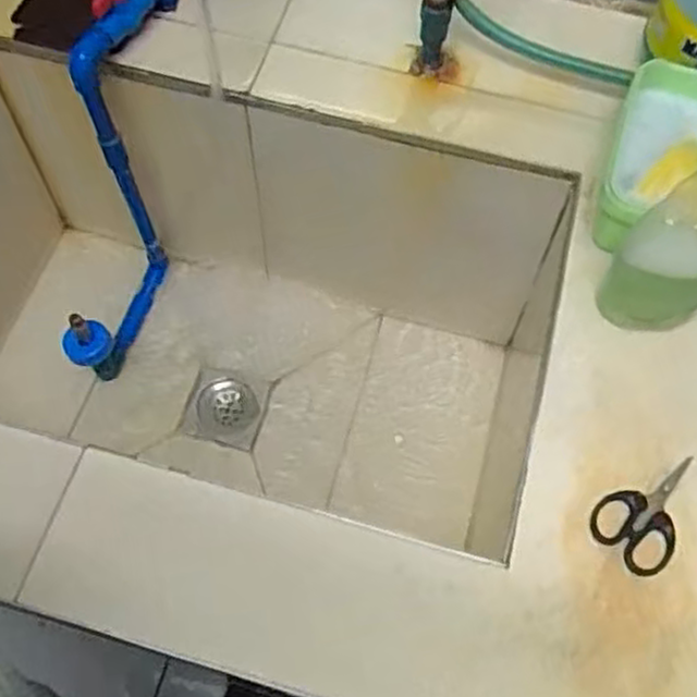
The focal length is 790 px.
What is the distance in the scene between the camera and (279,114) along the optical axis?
0.852 meters

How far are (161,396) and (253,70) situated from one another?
461 mm

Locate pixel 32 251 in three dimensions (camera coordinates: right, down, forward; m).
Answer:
(-0.494, -0.153, 1.238)

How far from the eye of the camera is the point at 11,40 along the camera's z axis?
2.873 ft

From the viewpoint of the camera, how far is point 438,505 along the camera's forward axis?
1.027 meters

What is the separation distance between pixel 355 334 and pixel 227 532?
0.533m

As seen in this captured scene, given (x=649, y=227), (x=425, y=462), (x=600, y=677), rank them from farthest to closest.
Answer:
(x=425, y=462) > (x=649, y=227) > (x=600, y=677)

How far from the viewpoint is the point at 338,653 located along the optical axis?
1.966ft

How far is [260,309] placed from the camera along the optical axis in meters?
1.147

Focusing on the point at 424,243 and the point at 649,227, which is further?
the point at 424,243

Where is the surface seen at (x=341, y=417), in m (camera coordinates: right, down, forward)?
(-0.010, 0.094, 1.092)

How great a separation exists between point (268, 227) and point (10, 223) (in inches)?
16.29

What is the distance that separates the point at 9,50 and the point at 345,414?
1.988 ft

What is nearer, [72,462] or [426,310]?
[72,462]

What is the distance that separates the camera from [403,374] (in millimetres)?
1113

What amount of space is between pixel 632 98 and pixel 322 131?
31.9 cm

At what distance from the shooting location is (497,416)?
1075 mm

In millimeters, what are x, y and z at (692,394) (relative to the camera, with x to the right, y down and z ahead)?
(296, 40, 685)

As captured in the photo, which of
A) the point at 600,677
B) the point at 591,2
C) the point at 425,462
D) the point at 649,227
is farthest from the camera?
the point at 425,462

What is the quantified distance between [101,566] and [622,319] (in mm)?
487

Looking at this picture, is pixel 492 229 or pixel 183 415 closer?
pixel 492 229

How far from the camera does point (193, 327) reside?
3.749ft

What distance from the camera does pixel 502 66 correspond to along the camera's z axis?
84.1 cm
